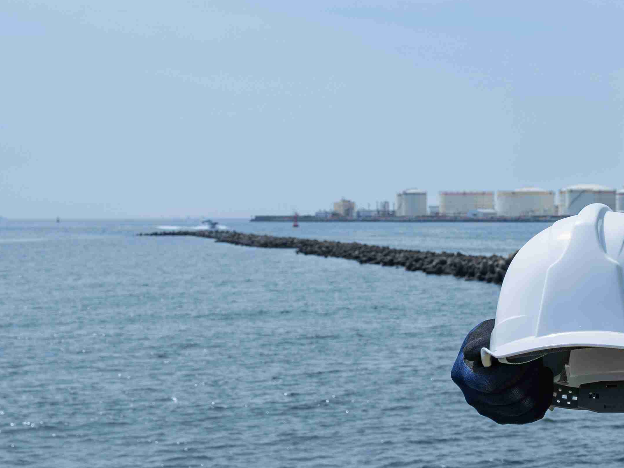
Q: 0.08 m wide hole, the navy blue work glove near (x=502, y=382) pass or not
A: no
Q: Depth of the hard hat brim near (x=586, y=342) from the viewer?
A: 1.54 m
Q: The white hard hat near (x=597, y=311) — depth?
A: 1.57 m
